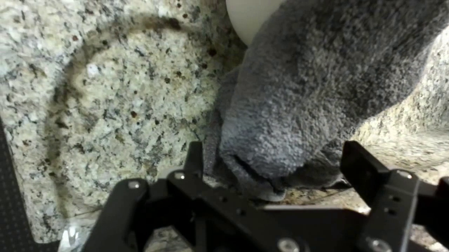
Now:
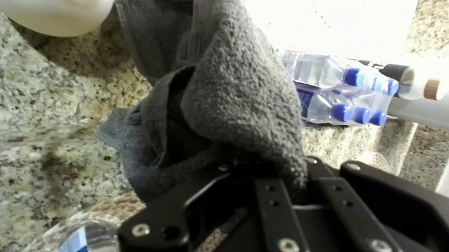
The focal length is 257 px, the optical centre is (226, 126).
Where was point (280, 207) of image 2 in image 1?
on the gripper
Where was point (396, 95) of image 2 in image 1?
out of view
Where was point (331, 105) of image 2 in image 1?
out of view
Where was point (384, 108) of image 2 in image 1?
out of view
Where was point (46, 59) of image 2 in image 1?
hidden
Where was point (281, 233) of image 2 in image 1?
on the gripper
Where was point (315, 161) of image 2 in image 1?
on the gripper
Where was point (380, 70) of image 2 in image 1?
out of view
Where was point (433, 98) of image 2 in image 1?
out of view
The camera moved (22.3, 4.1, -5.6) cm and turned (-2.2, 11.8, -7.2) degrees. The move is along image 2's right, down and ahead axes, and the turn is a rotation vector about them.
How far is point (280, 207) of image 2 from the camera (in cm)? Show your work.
Match in image 1: it moves with the camera, so can't triangulate
Depth by eye ≈ 8.6 cm
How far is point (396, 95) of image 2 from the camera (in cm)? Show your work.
Match in image 1: out of view, so can't triangulate
Depth by eye ≈ 57.2 cm
